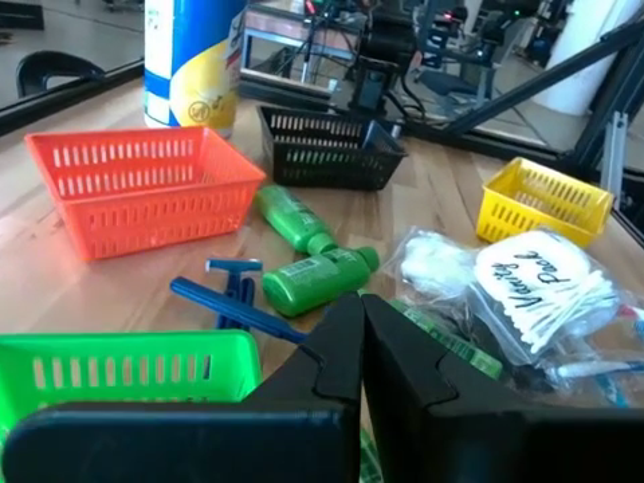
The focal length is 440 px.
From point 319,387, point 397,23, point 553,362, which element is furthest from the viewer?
point 397,23

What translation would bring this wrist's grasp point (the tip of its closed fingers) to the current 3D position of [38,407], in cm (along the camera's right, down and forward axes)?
(-13.8, 5.5, 8.5)

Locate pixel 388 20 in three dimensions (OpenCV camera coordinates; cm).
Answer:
(9.7, -32.4, 63.8)

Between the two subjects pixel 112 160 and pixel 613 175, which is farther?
pixel 613 175

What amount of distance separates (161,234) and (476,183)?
17.41 inches

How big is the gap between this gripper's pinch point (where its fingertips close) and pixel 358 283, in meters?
0.230

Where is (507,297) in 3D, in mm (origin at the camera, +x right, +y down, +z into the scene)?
(130, 39, 305)

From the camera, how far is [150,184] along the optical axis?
16.03 inches

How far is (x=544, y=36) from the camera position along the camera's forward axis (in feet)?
12.890

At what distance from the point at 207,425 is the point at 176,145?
1.335 feet

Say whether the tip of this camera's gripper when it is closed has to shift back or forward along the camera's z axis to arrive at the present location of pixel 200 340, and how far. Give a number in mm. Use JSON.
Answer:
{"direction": "forward", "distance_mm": 93}

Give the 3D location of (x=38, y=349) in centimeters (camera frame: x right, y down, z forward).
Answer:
(-12.1, 4.6, 18.2)

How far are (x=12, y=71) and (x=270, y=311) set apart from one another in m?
3.819

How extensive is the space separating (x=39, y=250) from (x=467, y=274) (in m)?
0.320

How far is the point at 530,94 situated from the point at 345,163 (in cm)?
38.1

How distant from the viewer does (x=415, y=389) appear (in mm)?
63

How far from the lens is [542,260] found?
1.046ft

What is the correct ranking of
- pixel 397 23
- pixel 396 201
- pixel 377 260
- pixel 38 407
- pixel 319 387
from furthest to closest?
1. pixel 397 23
2. pixel 396 201
3. pixel 377 260
4. pixel 38 407
5. pixel 319 387

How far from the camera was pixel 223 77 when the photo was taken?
496mm

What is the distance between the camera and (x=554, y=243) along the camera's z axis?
0.331 metres

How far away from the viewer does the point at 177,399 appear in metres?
0.212

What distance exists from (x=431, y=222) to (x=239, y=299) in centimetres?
25.7

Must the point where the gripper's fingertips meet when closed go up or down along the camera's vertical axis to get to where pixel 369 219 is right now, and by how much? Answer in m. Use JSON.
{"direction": "up", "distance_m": 0.043}

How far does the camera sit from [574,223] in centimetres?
52.5

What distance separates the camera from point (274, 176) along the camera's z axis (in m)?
0.465

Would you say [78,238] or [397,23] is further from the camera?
[397,23]

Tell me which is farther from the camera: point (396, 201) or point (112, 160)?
point (396, 201)
